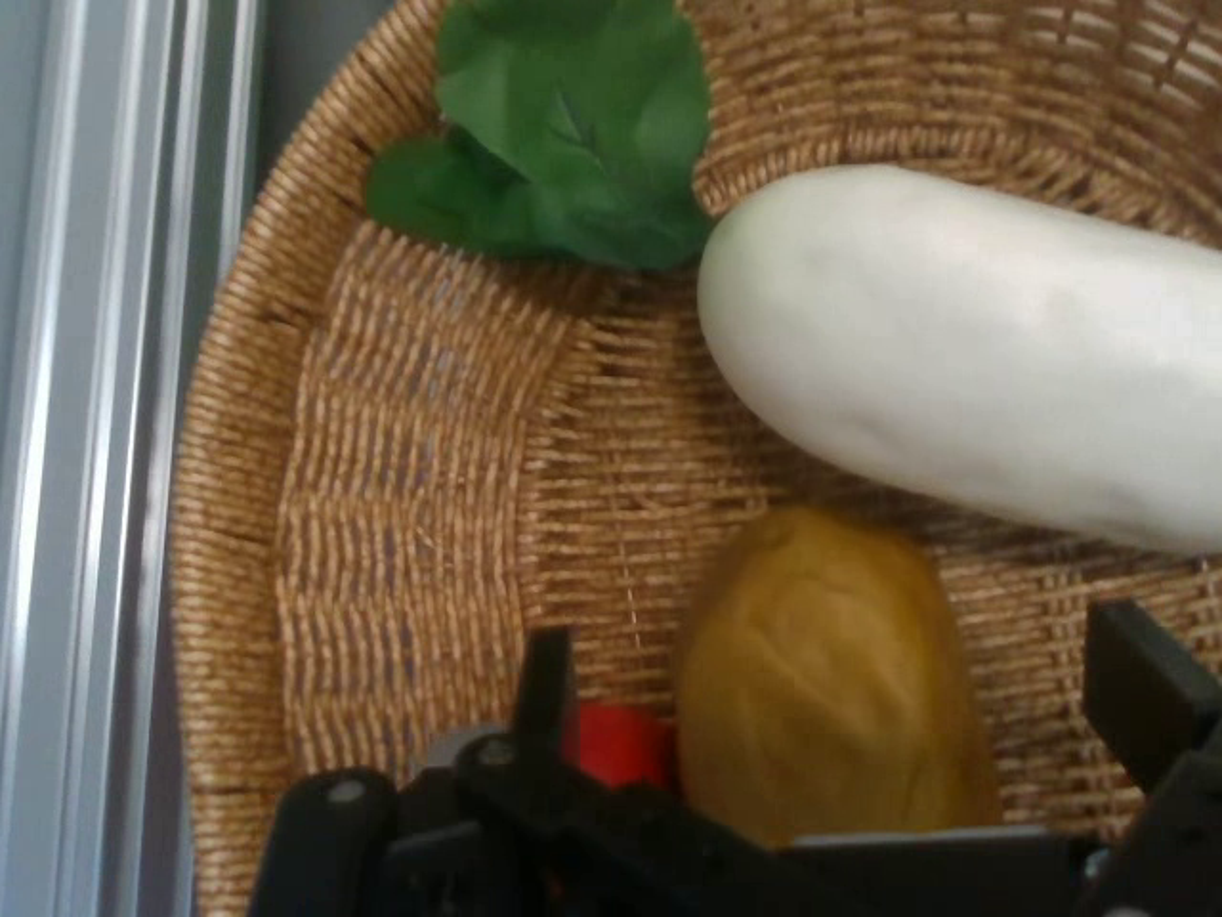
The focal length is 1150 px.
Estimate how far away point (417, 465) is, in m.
0.275
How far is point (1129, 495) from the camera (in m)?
0.198
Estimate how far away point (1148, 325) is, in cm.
19.3
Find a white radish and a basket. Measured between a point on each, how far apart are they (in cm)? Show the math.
White radish: pixel (955, 365), depth: about 20.2 cm
Basket: pixel (401, 495), depth: about 27.3 cm
Offset in the image plane: about 11.3 cm
Depth offset = 27.3 - 20.2 = 7.1 cm
Straight-line distance = sqrt(offset in the image plane^2 + depth offset^2) = sqrt(11.3^2 + 7.1^2) = 13.3 cm
